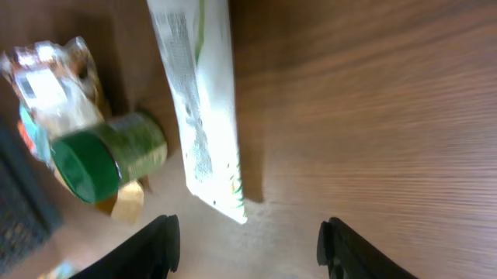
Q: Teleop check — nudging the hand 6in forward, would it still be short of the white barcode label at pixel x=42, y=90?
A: Yes
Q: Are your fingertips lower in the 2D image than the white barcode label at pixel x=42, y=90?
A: Yes
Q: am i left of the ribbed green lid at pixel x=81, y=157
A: No
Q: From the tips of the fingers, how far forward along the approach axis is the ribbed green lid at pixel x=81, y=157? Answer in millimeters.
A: 102mm
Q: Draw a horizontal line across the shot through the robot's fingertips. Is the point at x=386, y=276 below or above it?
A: Below
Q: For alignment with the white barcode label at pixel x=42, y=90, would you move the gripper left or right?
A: Left
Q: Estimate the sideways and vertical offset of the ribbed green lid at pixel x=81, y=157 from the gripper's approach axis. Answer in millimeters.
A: 131mm left and 25mm down
